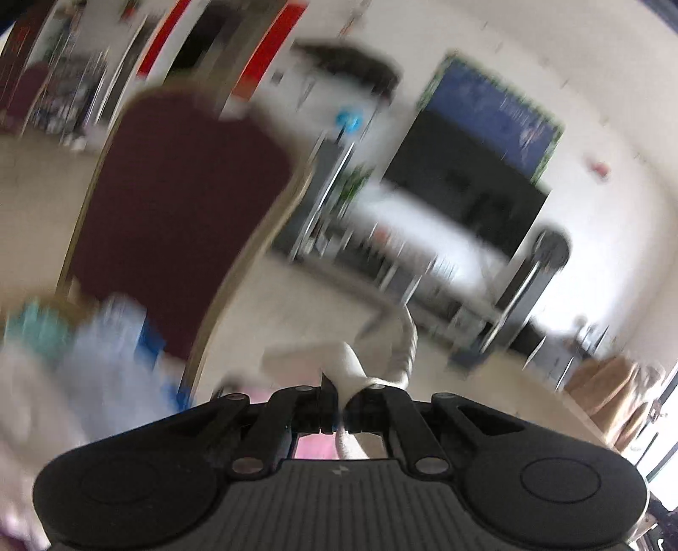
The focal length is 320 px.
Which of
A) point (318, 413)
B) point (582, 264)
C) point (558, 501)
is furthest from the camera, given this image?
point (582, 264)

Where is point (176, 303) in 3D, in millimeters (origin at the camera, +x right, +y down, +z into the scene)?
(-255, 9, 439)

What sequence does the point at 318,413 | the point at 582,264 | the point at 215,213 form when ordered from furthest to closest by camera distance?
1. the point at 582,264
2. the point at 215,213
3. the point at 318,413

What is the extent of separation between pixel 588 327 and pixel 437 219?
1.848m

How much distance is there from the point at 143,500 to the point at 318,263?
2480 mm

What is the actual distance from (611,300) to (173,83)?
3438mm

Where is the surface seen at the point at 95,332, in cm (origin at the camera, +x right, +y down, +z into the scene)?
(-35.8, 5.1, 35.1)

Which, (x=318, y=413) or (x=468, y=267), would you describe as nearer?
(x=318, y=413)

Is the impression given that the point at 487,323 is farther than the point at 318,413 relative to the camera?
Yes

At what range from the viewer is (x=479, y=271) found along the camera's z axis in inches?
94.29

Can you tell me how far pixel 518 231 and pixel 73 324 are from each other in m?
2.641

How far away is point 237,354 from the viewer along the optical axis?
1253 millimetres

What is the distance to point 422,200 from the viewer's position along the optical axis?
2253 mm

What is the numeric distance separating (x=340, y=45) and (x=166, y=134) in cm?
215.3

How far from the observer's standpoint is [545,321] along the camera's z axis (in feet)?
7.790

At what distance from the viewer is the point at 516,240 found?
7.241 ft

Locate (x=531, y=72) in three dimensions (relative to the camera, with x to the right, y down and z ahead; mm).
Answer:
(1597, -1899, 1766)

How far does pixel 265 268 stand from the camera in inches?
82.55

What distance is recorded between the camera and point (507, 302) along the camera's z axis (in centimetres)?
233.8

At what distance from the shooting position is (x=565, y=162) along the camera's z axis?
196.3 centimetres

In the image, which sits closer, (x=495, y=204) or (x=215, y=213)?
(x=215, y=213)

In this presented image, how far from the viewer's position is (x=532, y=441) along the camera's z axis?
6.2cm

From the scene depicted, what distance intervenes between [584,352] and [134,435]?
3283 mm
